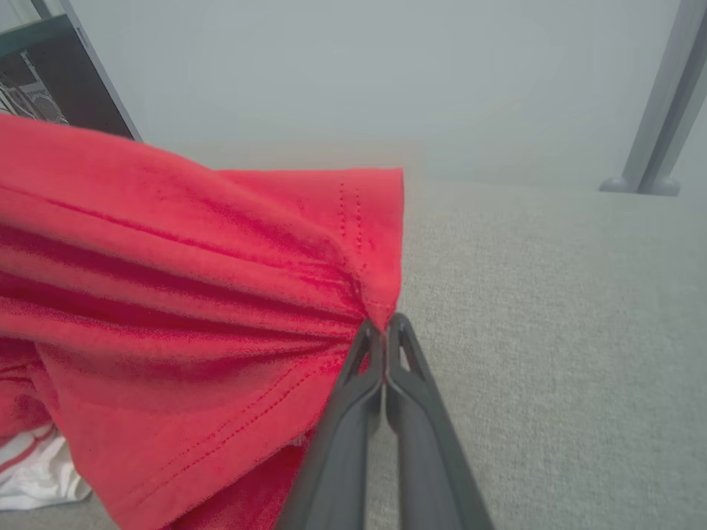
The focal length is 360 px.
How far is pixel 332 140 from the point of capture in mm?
692

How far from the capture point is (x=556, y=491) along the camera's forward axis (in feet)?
0.448

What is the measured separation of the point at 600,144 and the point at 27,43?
157.8cm

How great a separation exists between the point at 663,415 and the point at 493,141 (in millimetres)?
516

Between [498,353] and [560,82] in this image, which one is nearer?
[498,353]

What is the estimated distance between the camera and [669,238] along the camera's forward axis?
251 mm

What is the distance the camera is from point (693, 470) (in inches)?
5.27

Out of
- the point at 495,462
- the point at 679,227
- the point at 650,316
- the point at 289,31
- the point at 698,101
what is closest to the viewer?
the point at 495,462

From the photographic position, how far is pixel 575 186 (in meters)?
0.582

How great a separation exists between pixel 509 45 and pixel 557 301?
43.8 centimetres

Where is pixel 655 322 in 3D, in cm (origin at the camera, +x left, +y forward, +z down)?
(-17.3, 19.3, 3.2)

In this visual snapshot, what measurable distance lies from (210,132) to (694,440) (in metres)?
0.853

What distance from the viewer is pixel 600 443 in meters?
0.148

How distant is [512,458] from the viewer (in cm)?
14.9

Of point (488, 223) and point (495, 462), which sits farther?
point (488, 223)

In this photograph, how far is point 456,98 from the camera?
56.7 cm

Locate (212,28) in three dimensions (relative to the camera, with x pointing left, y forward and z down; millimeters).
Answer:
(233, 639, -390)

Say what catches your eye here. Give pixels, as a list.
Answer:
- red cloth [166, 280]
